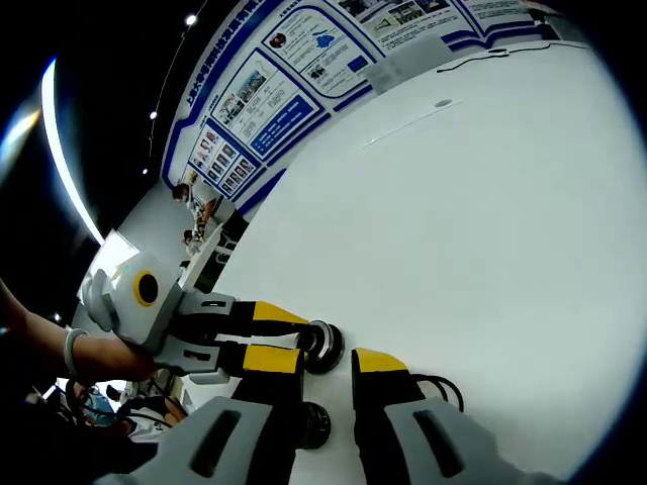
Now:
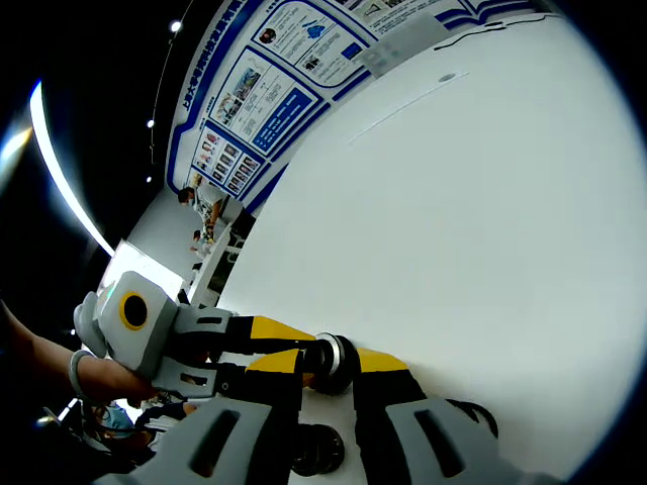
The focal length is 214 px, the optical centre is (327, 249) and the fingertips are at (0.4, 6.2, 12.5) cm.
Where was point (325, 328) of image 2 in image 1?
[319, 318]
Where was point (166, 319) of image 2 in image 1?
[172, 301]
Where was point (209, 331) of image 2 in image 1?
[214, 313]
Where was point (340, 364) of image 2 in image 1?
[329, 347]
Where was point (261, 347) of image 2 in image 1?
[260, 329]
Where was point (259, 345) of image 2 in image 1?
[259, 326]
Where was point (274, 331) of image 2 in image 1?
[274, 315]
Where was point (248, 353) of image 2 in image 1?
[246, 335]
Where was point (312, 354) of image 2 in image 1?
[306, 338]
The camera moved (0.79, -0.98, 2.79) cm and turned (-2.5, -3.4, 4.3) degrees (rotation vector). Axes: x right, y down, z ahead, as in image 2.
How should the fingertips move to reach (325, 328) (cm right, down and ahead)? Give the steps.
In image 1: (319, 318)
Lens distortion: too large to triangulate
Estimated depth ≈ 17.4 cm
Right of the camera ≈ -0.2 cm
Down from the camera ≈ 6.8 cm
From the fingertips = (right, down, depth) - fingertips = (-0.2, 6.8, 17.4) - (0.4, 6.2, 12.5) = (-0.6, 0.6, 4.9) cm
Between the fingers? no
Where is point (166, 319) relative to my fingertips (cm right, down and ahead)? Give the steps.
In image 1: (172, 301)
Lens distortion: too large to triangulate
Estimated depth ≈ 13.5 cm
Right of the camera ≈ -13.5 cm
Down from the camera ≈ 5.9 cm
From the fingertips = (right, down, depth) - fingertips = (-13.5, 5.9, 13.5) - (0.4, 6.2, 12.5) = (-13.9, -0.3, 1.0) cm
Between the fingers? no
